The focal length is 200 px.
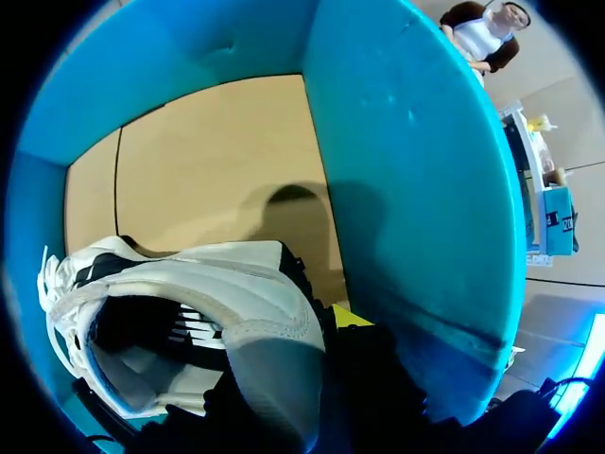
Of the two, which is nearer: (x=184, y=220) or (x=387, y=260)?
(x=387, y=260)

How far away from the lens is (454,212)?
0.05m

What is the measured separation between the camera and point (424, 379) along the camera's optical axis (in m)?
0.07

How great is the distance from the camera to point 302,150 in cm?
15.5

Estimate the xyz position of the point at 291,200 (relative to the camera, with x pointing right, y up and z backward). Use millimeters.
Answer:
(-19, 25, -153)

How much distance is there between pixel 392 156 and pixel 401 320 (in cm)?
7.7

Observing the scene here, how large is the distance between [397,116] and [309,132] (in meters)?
0.11

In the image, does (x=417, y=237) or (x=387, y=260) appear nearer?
(x=417, y=237)

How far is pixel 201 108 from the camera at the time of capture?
0.14 m

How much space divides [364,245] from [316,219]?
0.174ft

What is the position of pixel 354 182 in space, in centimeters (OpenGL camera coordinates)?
(2.2, 2.9, -11.1)

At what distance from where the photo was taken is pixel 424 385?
0.214ft

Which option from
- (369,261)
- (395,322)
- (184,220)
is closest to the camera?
(395,322)

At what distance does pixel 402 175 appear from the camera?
0.226ft

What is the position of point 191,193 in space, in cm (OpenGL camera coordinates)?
(-10.1, 3.2, -13.7)

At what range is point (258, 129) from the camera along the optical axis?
0.486 ft

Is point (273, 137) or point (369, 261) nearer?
point (369, 261)

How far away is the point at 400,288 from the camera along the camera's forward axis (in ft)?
0.28

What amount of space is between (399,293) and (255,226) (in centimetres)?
11.1

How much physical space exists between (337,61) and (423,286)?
12.8 cm

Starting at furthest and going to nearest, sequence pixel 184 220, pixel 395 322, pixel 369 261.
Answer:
pixel 184 220, pixel 369 261, pixel 395 322

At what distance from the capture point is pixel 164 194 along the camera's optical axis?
132mm

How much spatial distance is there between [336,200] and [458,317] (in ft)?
0.38
